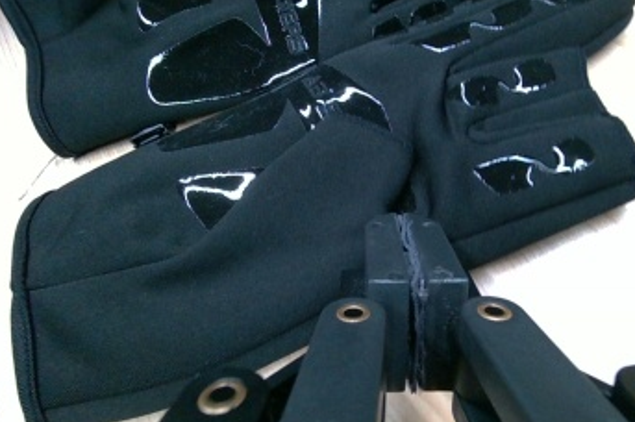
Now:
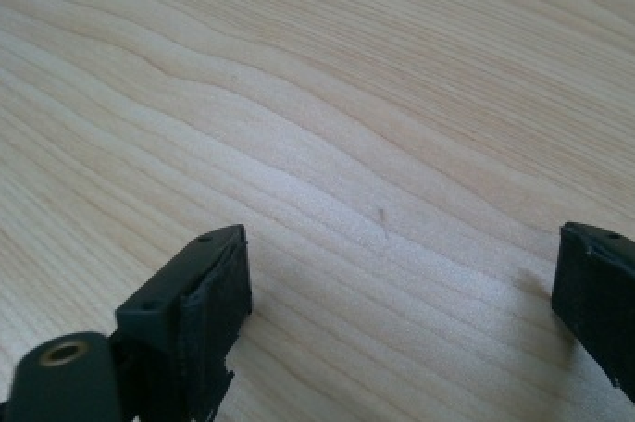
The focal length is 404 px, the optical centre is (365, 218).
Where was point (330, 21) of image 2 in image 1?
out of view
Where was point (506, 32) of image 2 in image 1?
out of view
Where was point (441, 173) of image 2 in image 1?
out of view
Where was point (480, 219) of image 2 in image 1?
out of view
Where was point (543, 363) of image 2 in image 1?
out of view
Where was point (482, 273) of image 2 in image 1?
out of view
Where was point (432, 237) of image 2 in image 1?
out of view
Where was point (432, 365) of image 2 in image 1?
out of view
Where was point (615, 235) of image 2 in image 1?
on the gripper
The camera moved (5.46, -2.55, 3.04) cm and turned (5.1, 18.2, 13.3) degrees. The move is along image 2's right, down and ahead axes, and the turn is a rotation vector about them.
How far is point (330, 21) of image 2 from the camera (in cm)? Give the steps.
Same point in image 1: out of view, so can't triangulate
Depth: about 15.9 cm
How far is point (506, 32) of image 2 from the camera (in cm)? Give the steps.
Same point in image 1: out of view, so can't triangulate
Depth: about 15.6 cm
